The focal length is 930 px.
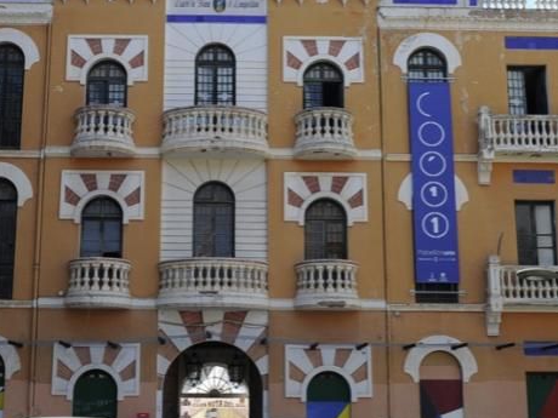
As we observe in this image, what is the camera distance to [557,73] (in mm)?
26913

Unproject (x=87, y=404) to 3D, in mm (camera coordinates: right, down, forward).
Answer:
(-5045, 5153, 24266)

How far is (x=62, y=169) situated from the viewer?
2542cm

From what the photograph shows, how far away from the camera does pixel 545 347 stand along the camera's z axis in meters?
25.2

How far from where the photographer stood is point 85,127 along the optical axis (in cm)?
2496

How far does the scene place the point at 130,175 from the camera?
25.4 meters

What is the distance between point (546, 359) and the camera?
25.3 metres

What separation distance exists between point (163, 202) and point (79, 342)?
437cm

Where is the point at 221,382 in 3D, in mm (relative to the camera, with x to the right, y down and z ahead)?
(-1679, 5023, 26837)

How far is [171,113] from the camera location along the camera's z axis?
25310mm

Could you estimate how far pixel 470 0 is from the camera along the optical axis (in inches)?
1069

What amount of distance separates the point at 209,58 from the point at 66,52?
160 inches

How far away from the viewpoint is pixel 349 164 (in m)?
25.9

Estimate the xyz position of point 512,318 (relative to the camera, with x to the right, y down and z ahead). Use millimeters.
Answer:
(6256, 2932, 25310)

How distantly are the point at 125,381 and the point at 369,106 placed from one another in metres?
10.1

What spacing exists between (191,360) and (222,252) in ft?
12.0

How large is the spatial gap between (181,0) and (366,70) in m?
5.68

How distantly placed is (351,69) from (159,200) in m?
6.61
